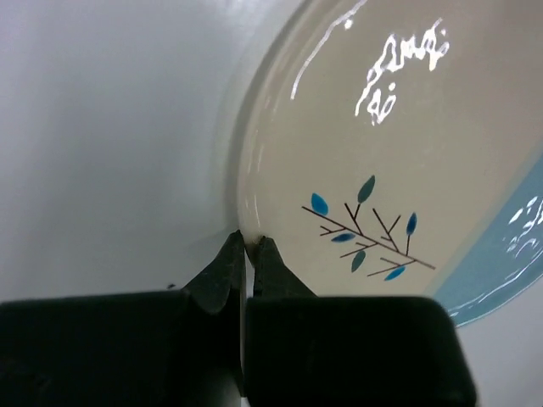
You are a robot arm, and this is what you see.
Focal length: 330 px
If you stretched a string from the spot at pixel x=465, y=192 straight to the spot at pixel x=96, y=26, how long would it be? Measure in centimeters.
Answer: 17.3 cm
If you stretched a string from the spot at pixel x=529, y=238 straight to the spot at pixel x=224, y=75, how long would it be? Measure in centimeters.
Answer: 19.8 cm
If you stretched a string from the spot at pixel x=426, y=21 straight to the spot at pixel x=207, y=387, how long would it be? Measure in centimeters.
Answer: 14.1 cm
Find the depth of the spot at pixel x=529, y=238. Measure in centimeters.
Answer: 19.6 cm
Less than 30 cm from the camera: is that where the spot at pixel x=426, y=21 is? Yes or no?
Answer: Yes
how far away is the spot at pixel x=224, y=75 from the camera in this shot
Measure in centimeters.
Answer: 12.1 cm
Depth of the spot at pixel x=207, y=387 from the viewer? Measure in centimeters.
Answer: 5.5 cm
